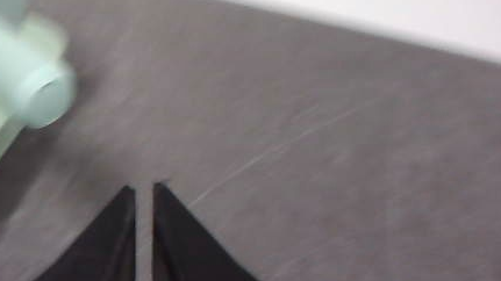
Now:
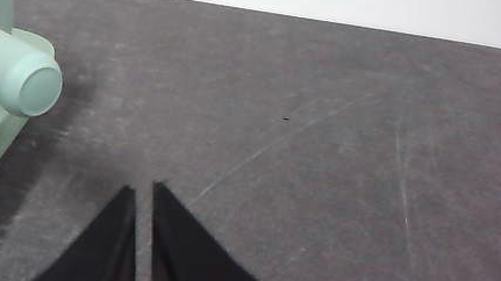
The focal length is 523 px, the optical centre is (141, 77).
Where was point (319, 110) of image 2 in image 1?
[318, 118]
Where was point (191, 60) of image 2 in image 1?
[194, 56]
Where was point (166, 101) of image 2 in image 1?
[168, 99]
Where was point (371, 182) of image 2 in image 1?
[364, 197]
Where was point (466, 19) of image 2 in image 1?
[471, 29]
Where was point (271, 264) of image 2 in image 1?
[262, 277]
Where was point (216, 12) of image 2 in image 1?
[222, 4]
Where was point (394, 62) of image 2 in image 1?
[396, 69]
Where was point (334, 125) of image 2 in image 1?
[332, 135]
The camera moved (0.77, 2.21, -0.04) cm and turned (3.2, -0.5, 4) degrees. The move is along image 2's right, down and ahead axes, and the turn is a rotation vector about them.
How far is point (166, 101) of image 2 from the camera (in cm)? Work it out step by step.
In image 1: (168, 99)
Lens distortion: small
Without the rotation = (168, 99) rotated by (-3.2, 0.5, -4) degrees = (175, 126)
Parallax in y = 126 - 101 = 25 px
Pixels from centre = 126 - 77 = 49 px
Depth = (focal length * move down - pixels from centre * move ahead) / parallax = (523 * 2.21 - 49 * (-0.04)) / 25 = (1155.83 - (-1.96)) / 25 = 1157.79 / 25 = 46.3 cm
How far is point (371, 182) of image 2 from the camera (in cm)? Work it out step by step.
In image 1: (364, 197)
Lens distortion: small
Without the rotation = (364, 197) rotated by (-3.2, 0.5, -4) degrees = (382, 212)
Parallax in y = 212 - 182 = 30 px
Pixels from centre = 212 - 77 = 135 px
Depth = (focal length * move down - pixels from centre * move ahead) / parallax = (523 * 2.21 - 135 * (-0.04)) / 30 = (1155.83 - (-5.4)) / 30 = 1161.23 / 30 = 38.7 cm
